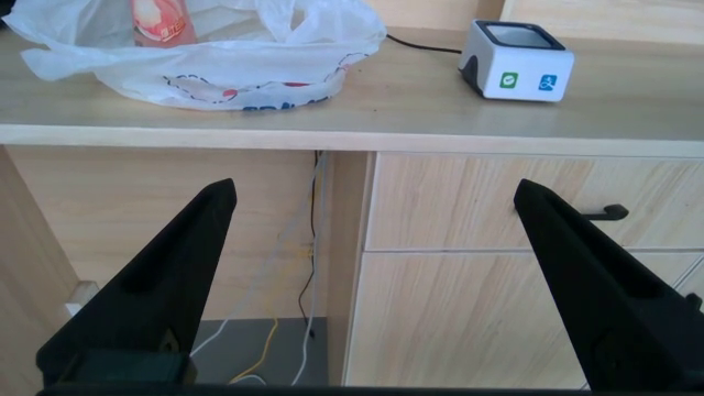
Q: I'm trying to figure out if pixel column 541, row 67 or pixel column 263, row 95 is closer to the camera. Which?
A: pixel column 263, row 95
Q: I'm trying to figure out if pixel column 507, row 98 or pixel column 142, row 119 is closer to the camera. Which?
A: pixel column 142, row 119
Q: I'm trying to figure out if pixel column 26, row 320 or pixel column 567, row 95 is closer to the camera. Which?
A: pixel column 567, row 95
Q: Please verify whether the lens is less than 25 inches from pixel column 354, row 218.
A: yep
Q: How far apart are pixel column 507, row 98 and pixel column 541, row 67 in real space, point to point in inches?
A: 1.8 inches
